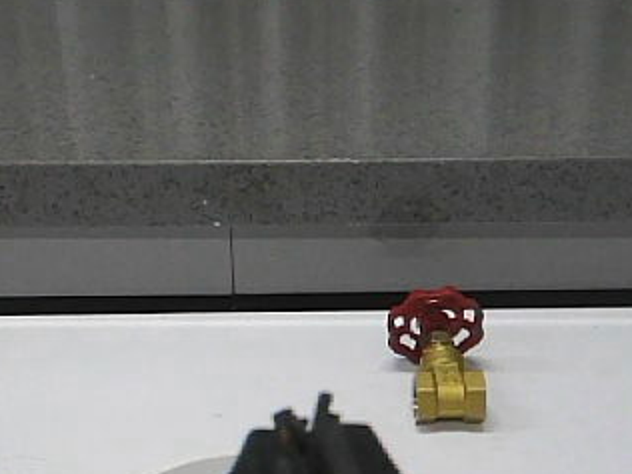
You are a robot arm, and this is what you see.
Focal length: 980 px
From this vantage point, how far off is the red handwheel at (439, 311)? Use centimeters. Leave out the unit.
51.6
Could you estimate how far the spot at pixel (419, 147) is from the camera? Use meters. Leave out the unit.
0.583
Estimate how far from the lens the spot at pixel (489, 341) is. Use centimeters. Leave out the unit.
56.1
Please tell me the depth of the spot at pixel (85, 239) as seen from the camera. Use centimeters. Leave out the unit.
58.5
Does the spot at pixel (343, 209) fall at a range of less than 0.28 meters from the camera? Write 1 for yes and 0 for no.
0
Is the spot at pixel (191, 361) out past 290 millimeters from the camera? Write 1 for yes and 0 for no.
1
